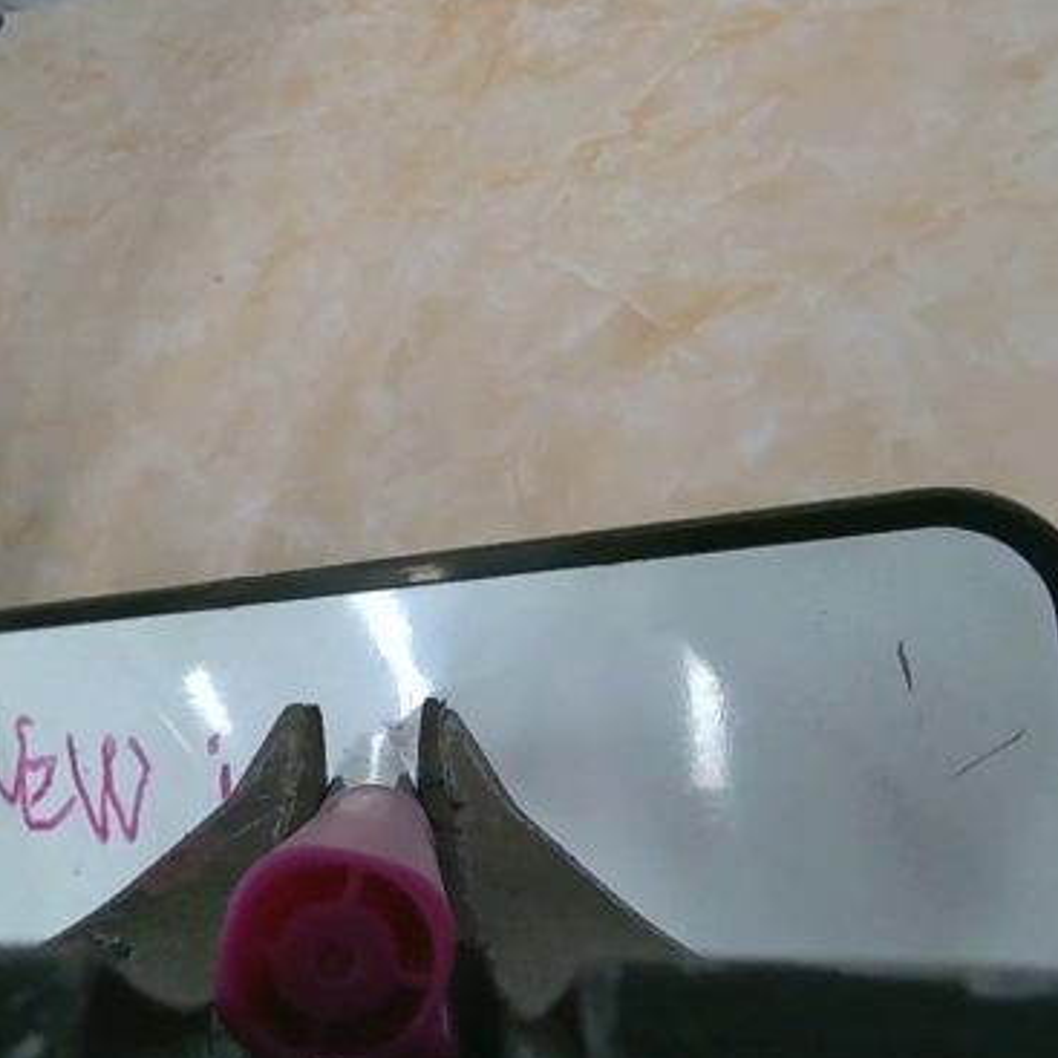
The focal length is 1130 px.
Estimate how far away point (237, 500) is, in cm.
46.1
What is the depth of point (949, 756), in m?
0.170
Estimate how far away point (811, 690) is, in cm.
17.8
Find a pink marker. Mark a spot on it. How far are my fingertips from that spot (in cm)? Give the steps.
Where the fingertips would meet: at (383, 731), depth ≈ 14.9 cm
Pink marker: at (338, 944), depth ≈ 7.2 cm
Forward = object depth - fingertip depth = 7.2 - 14.9 = -7.7 cm
Right of the fingertips ≈ -0.1 cm
Down from the fingertips ≈ 0.3 cm
Straight-line distance = √(forward² + right² + down²) = √((-7.7)² + (-0.1)² + 0.3²) = 7.7 cm
